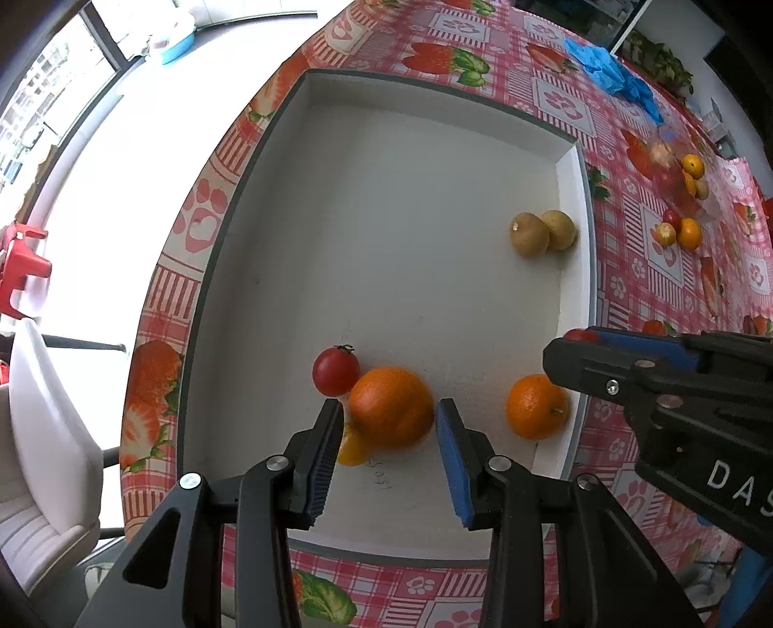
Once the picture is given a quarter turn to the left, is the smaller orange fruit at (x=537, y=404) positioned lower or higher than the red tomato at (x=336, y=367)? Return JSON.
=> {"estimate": "higher"}
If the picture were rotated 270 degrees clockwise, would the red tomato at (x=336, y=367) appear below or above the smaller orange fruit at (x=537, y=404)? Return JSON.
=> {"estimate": "below"}
